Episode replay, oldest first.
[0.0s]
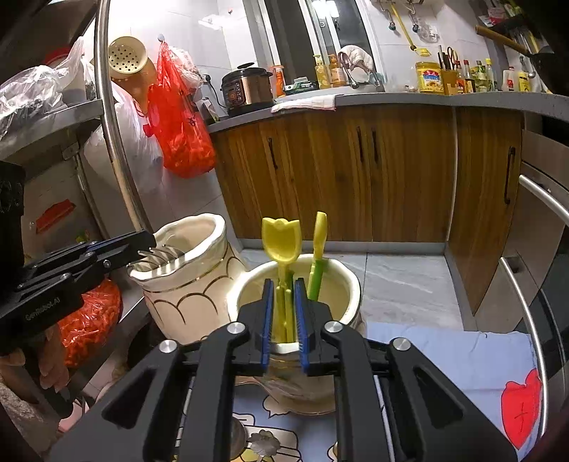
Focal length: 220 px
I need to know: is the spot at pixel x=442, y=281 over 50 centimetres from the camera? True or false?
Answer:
True
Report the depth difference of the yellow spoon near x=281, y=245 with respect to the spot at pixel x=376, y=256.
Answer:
-92.5 centimetres
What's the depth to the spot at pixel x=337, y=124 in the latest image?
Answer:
80.0 centimetres
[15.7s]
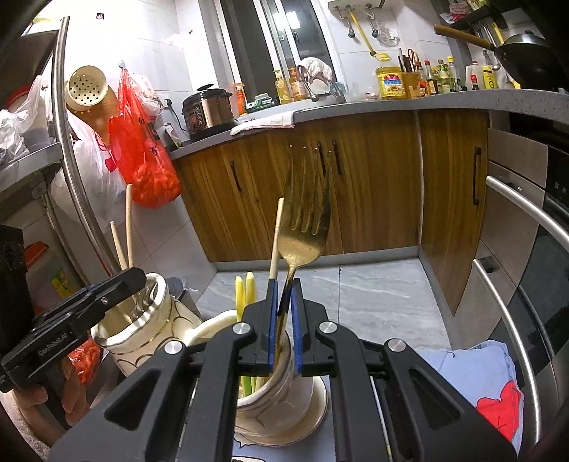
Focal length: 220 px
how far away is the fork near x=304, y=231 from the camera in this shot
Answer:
10.8 centimetres
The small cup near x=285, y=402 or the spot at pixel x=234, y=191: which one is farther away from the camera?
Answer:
The spot at pixel x=234, y=191
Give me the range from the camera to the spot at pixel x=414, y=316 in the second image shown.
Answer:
72.1 centimetres
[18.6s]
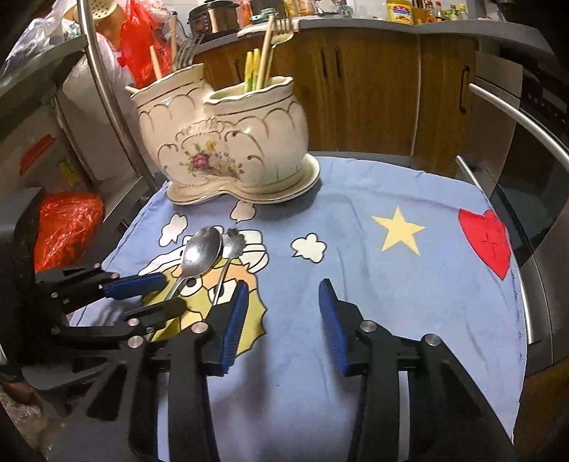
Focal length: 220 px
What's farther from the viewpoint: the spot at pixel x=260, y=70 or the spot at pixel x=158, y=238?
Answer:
The spot at pixel x=158, y=238
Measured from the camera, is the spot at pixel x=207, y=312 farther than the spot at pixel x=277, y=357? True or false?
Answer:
True
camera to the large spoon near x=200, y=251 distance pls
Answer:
19.0 centimetres
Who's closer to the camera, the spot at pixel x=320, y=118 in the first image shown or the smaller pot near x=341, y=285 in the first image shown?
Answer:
The smaller pot near x=341, y=285 in the first image shown
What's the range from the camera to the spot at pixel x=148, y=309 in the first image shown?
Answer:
40.5 centimetres
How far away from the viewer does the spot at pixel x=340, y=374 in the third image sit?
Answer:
11.0 centimetres
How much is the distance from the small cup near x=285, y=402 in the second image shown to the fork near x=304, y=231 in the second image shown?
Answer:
10.5 centimetres
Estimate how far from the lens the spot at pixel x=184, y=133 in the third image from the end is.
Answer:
76.2 centimetres
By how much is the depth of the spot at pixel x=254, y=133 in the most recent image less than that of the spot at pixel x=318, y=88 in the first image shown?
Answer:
105.3 centimetres
